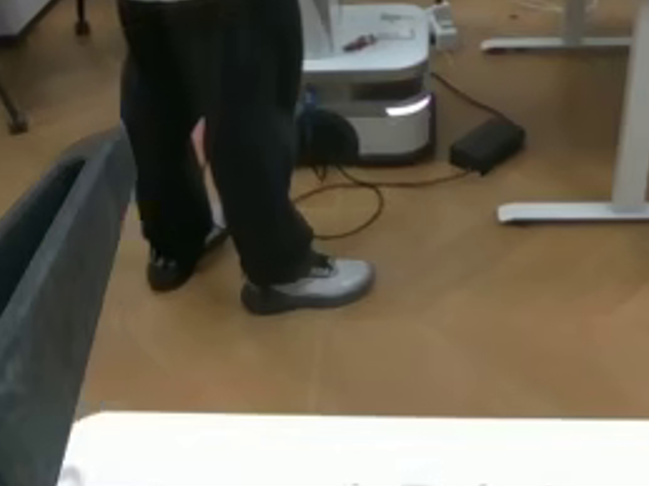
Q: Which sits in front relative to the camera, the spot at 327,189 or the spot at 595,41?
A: Going with the spot at 327,189.
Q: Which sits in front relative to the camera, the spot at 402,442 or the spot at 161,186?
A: Going with the spot at 402,442.
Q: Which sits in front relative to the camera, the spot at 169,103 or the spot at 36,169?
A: Going with the spot at 169,103.
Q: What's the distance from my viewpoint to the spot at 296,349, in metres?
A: The spot at 296,349 sits about 1.62 metres away.
